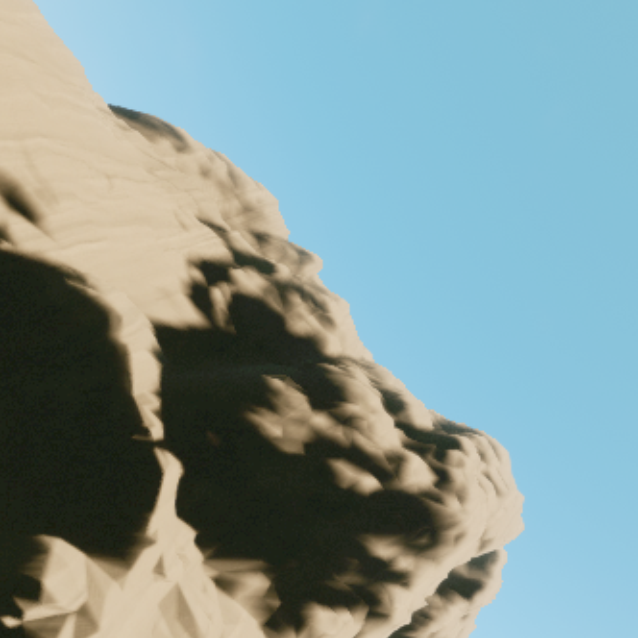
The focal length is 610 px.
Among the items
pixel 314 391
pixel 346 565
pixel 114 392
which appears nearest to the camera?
pixel 114 392

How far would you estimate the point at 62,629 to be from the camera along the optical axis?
15.8 meters

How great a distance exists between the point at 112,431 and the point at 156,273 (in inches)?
391

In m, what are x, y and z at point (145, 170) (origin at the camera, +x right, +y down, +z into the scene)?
(-8.33, -7.24, 34.01)

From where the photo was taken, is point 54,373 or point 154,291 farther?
point 154,291

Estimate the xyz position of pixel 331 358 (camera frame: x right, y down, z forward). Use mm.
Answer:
(831, 2214, 32817)

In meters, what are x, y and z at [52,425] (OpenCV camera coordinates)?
(-8.30, 3.58, 21.47)

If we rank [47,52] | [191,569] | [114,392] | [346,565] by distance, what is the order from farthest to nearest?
[47,52] → [346,565] → [114,392] → [191,569]

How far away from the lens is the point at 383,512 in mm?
24048

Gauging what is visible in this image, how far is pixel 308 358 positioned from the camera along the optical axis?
3295 centimetres

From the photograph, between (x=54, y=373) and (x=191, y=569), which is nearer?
(x=191, y=569)

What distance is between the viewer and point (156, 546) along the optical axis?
62.5 ft

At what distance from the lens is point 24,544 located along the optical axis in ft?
57.9

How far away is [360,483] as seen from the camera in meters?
24.0

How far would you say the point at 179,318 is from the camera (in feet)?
96.8

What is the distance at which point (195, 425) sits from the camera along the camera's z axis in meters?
22.8

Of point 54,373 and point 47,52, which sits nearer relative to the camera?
point 54,373

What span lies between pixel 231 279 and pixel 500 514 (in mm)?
18259

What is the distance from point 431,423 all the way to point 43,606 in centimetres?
1821

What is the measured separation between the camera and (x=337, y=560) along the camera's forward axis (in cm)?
2354

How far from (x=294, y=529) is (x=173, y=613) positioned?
5.84 metres

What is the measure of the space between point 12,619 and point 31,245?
13273 millimetres

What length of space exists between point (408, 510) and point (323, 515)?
144 inches
